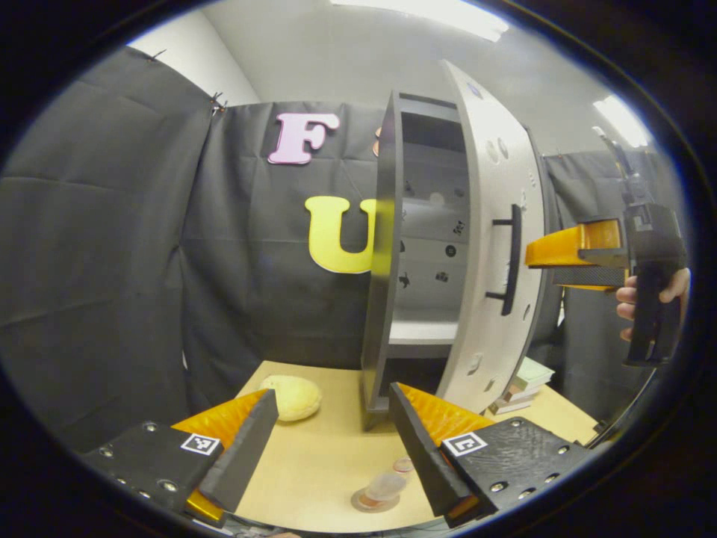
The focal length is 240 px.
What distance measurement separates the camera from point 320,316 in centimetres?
86.8

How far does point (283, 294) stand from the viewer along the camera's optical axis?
0.848m

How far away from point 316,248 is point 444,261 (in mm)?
456

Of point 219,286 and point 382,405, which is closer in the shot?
point 382,405

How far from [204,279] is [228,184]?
0.457 meters

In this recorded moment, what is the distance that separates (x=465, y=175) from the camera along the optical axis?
0.759 meters

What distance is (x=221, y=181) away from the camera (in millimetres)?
815

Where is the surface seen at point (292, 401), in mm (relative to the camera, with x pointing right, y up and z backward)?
(-160, -387, -506)

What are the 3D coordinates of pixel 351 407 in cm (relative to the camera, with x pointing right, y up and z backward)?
(-1.0, -49.6, -63.6)

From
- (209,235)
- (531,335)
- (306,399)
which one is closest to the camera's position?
(531,335)

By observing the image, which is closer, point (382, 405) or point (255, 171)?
point (382, 405)

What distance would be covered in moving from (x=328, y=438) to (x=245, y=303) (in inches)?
24.28

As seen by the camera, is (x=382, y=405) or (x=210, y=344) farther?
(x=210, y=344)

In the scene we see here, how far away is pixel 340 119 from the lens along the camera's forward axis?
92.7 cm

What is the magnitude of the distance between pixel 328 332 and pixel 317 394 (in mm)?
333

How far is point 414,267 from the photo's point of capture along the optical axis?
0.766 metres

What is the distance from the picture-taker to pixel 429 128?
0.563m

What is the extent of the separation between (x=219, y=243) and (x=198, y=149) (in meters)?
0.546

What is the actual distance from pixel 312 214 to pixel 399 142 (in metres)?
0.511

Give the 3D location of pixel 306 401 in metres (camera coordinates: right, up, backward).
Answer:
(-0.126, -0.394, -0.523)

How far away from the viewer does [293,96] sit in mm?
1669

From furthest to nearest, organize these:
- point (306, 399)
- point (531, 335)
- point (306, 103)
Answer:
point (306, 103) > point (306, 399) > point (531, 335)

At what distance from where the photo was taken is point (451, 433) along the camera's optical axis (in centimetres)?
7.8
